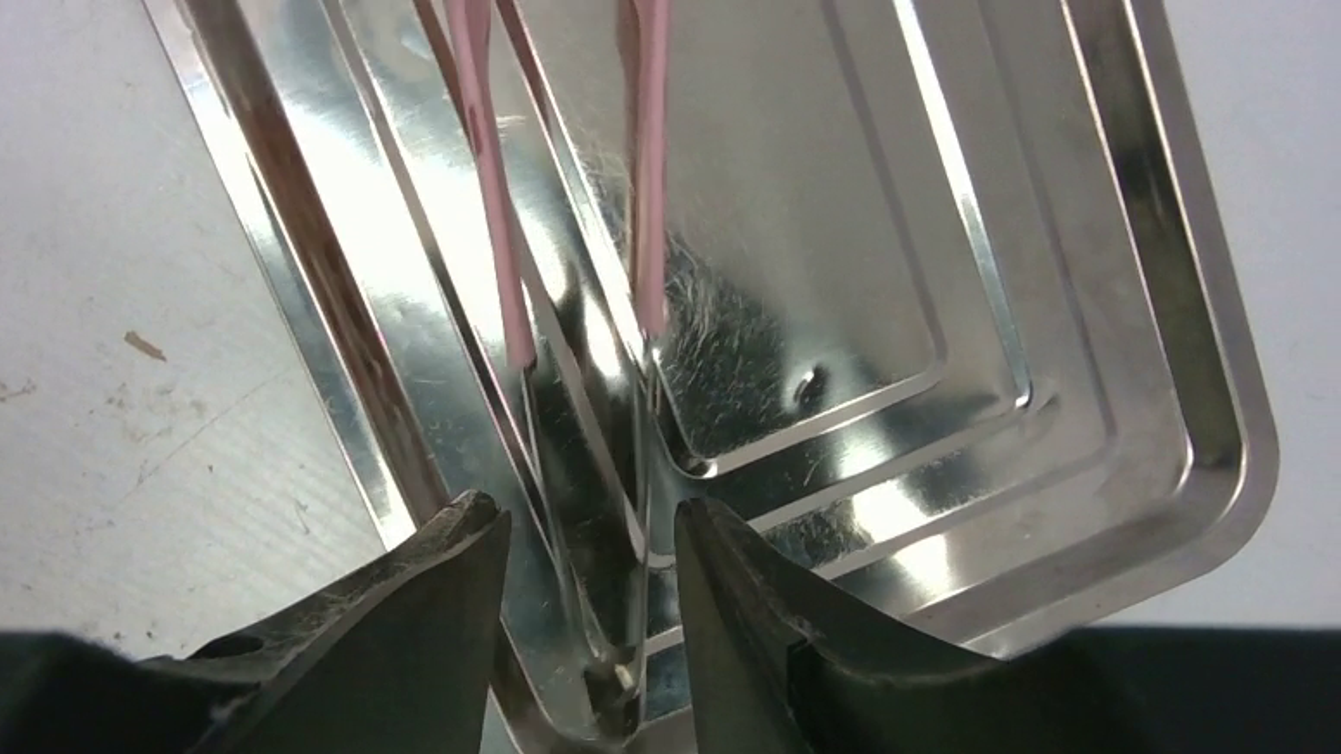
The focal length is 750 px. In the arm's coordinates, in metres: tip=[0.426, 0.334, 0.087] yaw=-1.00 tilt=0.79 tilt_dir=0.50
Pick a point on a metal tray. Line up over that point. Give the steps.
Metal tray: at (956, 389)
Going straight down, the gripper lands at: (573, 456)
Error right in the image ≈ 0.116 m
Error up in the image ≈ 0.019 m
Image right, in the arm's axes = (cos(yaw), sin(yaw)) = (cos(-1.00), sin(-1.00)) = (0.540, -0.841)
Image up, in the arm's axes = (-sin(yaw), cos(yaw)) = (0.841, 0.540)
Move = error right × image right + error up × image up = 0.116 × (0.540, -0.841) + 0.019 × (0.841, 0.540) = (0.079, -0.087) m
Target = tip + move = (0.426, 0.334) + (0.079, -0.087) = (0.505, 0.247) m
Distance to move = √(0.079² + (-0.087)²) = 0.118 m
Lined up already (within 0.02 m)? 0.118 ≥ 0.02, so no
